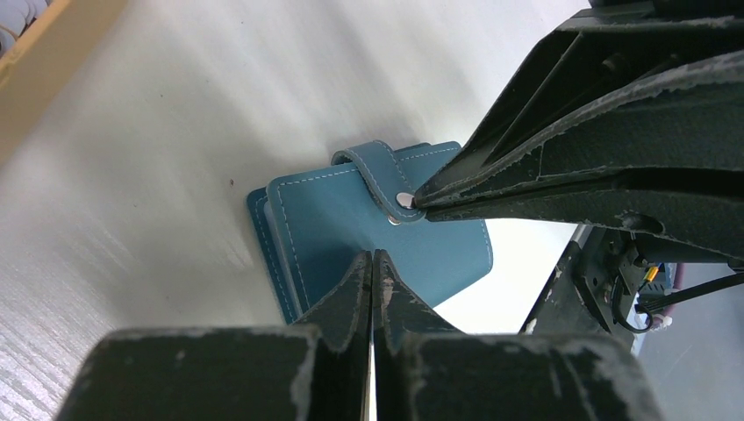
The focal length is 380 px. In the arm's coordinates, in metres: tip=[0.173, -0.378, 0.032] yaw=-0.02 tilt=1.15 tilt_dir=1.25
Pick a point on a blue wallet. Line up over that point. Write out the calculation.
Blue wallet: pixel (329, 215)
Going straight down, the gripper lands at: (342, 261)
Error right in the picture ≈ -0.018 m
Error up in the picture ≈ 0.017 m
Picture right, in the arm's axes = (cos(yaw), sin(yaw)) = (cos(-0.02), sin(-0.02)) = (1.000, -0.020)
Picture up, in the arm's axes = (-sin(yaw), cos(yaw)) = (0.020, 1.000)
Move = error right * picture right + error up * picture up = -0.018 * (1.000, -0.020) + 0.017 * (0.020, 1.000) = (-0.018, 0.017) m
New position = tip + move = (0.173, -0.378) + (-0.018, 0.017) = (0.155, -0.361) m
Length of the move = sqrt((-0.018)^2 + 0.017^2) = 0.025 m
Lined up before moving (within 0.02 m)? 0.025 >= 0.02, so no
